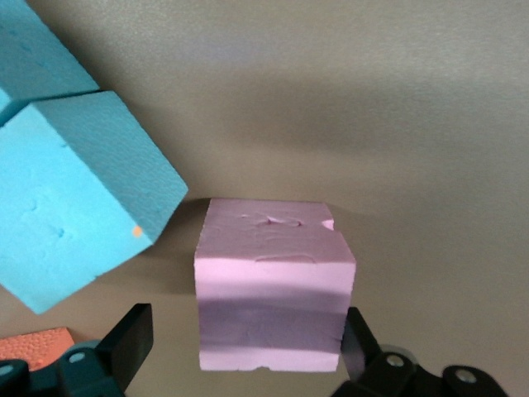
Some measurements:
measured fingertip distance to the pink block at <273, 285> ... 5.1 centimetres
